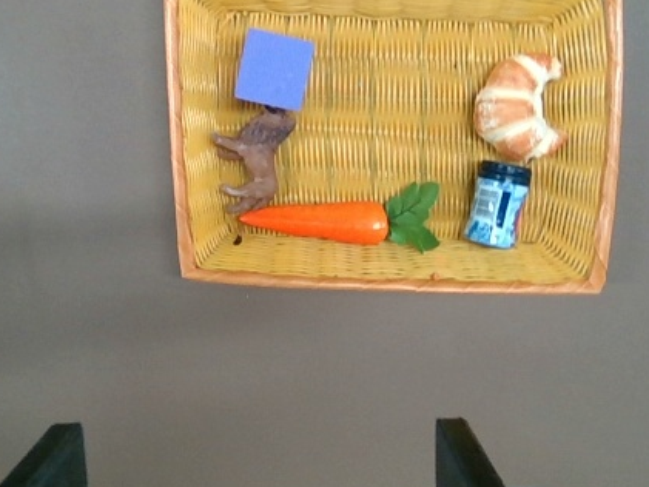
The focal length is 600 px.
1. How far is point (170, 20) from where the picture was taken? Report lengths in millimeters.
Somewhere near 496mm.
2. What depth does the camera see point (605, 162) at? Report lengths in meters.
About 0.540m from the camera.
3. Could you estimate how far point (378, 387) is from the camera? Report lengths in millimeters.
Roughly 643mm from the viewpoint.
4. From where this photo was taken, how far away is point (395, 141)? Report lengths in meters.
About 0.587m.
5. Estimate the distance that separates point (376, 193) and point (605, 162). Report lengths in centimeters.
Roughly 20.9cm.
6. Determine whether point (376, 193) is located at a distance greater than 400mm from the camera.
yes
